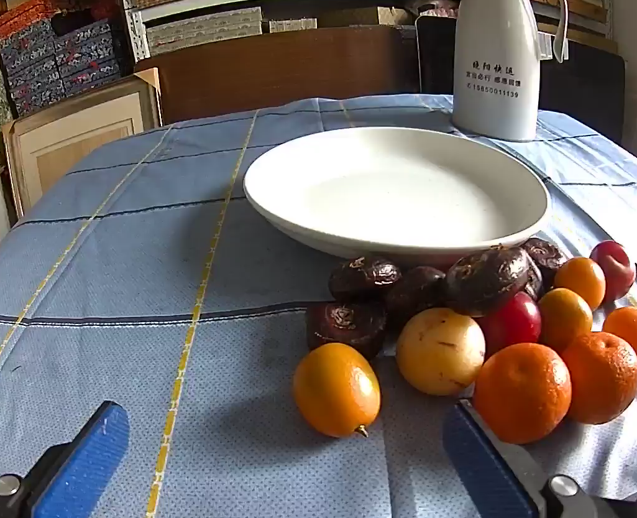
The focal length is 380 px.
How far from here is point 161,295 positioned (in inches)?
9.80

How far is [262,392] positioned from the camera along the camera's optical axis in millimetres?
179

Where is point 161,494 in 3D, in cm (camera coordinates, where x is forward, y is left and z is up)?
(13.2, 6.7, -10.0)

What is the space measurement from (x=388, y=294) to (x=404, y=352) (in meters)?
0.036

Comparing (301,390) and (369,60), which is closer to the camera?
(301,390)

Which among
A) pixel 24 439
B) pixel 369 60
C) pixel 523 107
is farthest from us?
pixel 369 60

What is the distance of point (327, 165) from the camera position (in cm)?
38.9

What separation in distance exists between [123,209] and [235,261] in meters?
0.184

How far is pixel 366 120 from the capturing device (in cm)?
57.9

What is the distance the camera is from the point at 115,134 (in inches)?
43.35

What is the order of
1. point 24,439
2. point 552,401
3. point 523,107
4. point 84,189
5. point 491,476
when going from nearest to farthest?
point 491,476 → point 552,401 → point 24,439 → point 84,189 → point 523,107

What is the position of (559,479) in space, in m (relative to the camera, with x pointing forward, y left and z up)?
(0.062, -0.056, -0.047)

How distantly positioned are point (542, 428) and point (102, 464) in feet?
0.522

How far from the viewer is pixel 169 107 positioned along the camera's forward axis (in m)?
1.154

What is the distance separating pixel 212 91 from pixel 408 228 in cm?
109.8

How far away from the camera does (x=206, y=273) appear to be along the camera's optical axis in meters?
0.266

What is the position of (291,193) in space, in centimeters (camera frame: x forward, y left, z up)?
(34.0, 2.4, 5.9)

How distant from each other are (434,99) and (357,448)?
0.713 meters

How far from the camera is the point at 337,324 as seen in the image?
189mm

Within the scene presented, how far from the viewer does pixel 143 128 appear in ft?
3.654

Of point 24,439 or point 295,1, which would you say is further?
point 295,1

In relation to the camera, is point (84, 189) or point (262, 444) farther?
point (84, 189)

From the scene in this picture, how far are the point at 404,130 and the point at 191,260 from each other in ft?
0.909
